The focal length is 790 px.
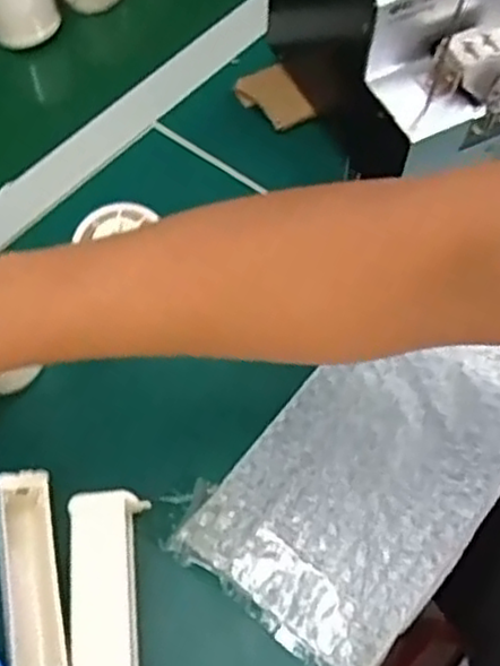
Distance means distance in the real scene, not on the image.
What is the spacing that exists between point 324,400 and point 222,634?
142 millimetres

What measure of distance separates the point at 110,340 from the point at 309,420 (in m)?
0.155

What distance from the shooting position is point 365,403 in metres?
0.475

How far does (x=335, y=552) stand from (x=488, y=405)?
123 mm

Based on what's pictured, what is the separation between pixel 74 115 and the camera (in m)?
0.782

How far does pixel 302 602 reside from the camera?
0.422 meters

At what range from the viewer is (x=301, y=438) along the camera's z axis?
0.468 m

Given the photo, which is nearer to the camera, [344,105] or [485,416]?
[485,416]

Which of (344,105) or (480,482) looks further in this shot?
(344,105)

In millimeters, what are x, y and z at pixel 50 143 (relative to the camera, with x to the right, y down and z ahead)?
(-208, -199, 800)

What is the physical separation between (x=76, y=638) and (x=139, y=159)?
1.161ft

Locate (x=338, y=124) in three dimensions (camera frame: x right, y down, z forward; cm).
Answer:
(6.8, -16.1, 59.7)

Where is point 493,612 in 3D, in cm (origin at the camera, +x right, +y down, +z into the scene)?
(19.1, 21.7, 64.6)

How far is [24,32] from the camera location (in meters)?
0.656

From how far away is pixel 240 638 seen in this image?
0.421 meters

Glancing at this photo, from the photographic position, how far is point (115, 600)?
411 mm

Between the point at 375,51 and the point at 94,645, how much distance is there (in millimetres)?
376

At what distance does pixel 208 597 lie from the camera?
42.9 centimetres

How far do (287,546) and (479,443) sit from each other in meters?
0.123

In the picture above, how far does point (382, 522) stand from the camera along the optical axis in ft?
1.450
